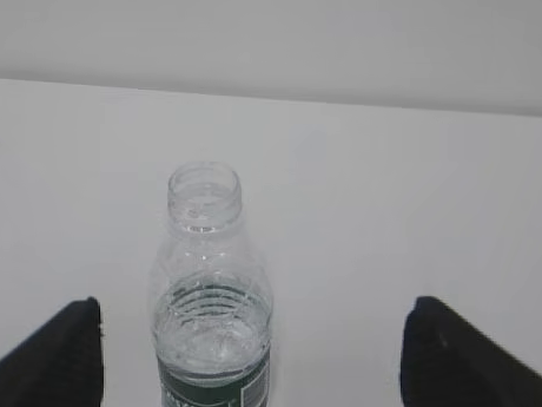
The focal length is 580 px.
[request] Give the depth of point [75, 312] relative to the camera.
[reply] about 106 mm
[request] Camera distance of point [275, 315]?
[reply] about 392 mm
[request] How far off is point [495, 317] from point [275, 315]?
[reply] about 147 mm
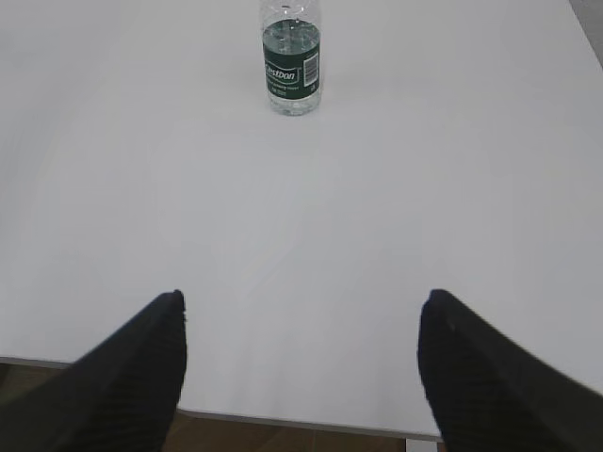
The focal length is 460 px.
[request] Give the depth of point [350, 228] relative to the camera.
[reply] about 412 mm
[request] Camera distance of point [434, 319]?
[reply] about 105 mm
[request] How far off is point [56, 29] from point [434, 319]?
[reply] about 680 mm
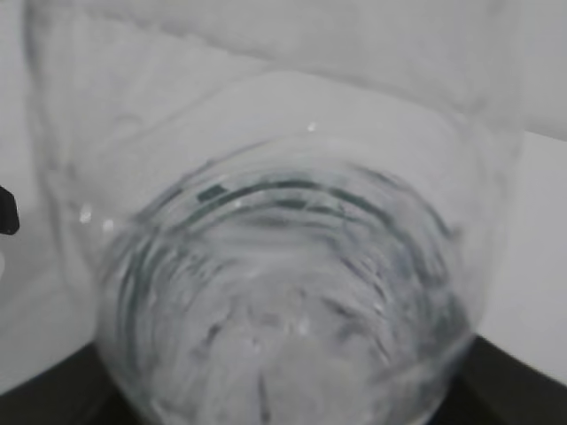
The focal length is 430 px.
[request] Give the depth of point [498, 329] relative to the camera.
[reply] about 266 mm
[request] Camera distance of point [23, 253]?
[reply] about 313 mm
[request] How far off is point [52, 322] from point [505, 316]?
[reply] about 280 mm
